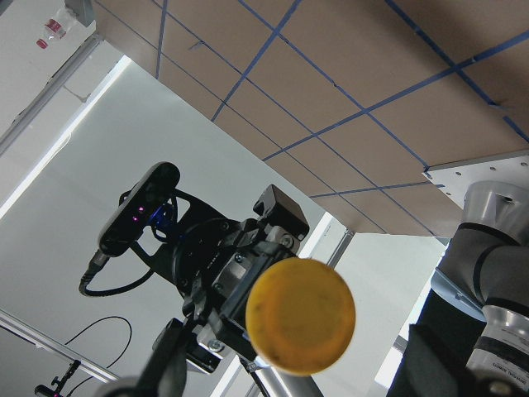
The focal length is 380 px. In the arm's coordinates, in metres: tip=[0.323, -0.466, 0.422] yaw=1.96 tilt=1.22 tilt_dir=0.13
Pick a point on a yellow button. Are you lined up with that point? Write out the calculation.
Yellow button: at (300, 308)
Spot straight below the gripper: above the picture
Offset right in the picture ≈ -0.005 m
Offset up in the picture ≈ 0.023 m (measured parallel to the ground, though from here the point appears below the landing spot)
Picture right, in the arm's axes = (cos(yaw), sin(yaw)) = (cos(1.96), sin(1.96)) = (-0.379, 0.925)
Picture up, in the arm's axes = (-sin(yaw), cos(yaw)) = (-0.925, -0.379)
Move = offset right * picture right + offset up * picture up = -0.005 * (-0.379, 0.925) + 0.023 * (-0.925, -0.379) = (-0.019, -0.013) m
Target = tip + move = (0.323, -0.466) + (-0.019, -0.013) = (0.304, -0.479) m
Length of the move = sqrt((-0.019)^2 + (-0.013)^2) = 0.023 m
Lined up (within 0.02 m)? 0.023 >= 0.02, so no
